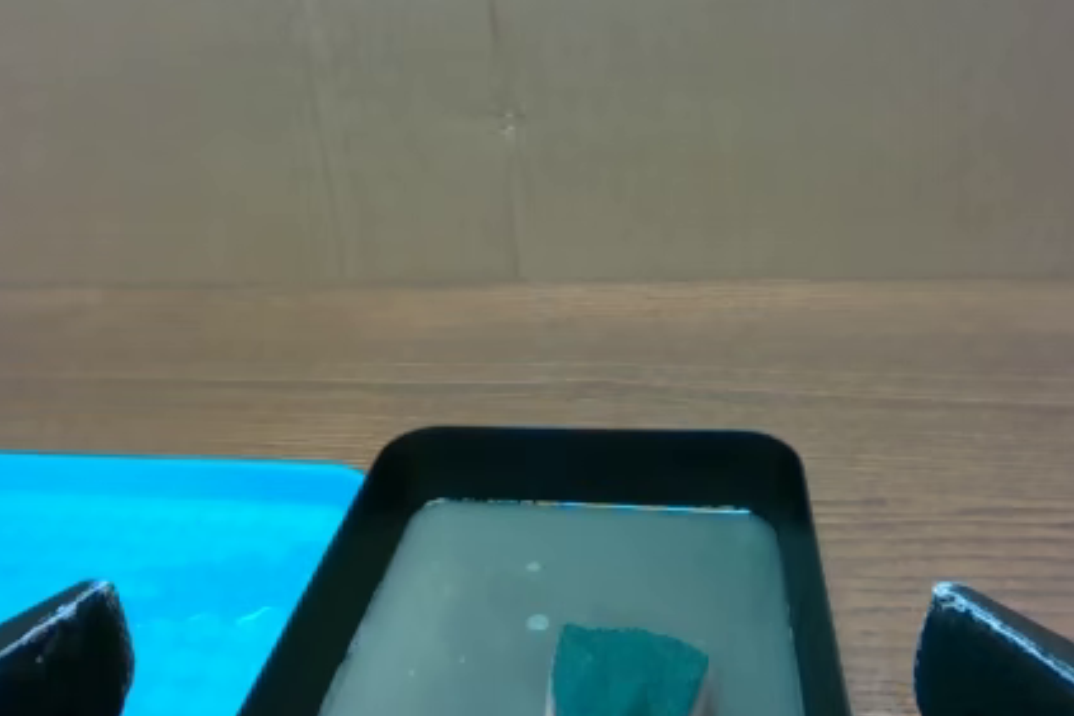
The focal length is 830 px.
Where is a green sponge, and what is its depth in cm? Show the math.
Location: (630, 674)
Opposite edges: (549, 703), (701, 714)
Size in pixels = √((701 - 549)² + (714 - 703)²) = 152 px
Real size ≈ 5.3 cm
Distance = focal length · real size / size in pixels = 830 · 5.3 / 152 = 28.9 cm
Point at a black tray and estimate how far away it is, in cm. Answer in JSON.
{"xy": [557, 465], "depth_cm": 38.9}
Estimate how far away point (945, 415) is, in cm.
43.6
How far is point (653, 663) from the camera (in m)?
0.299
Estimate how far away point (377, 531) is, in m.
0.366
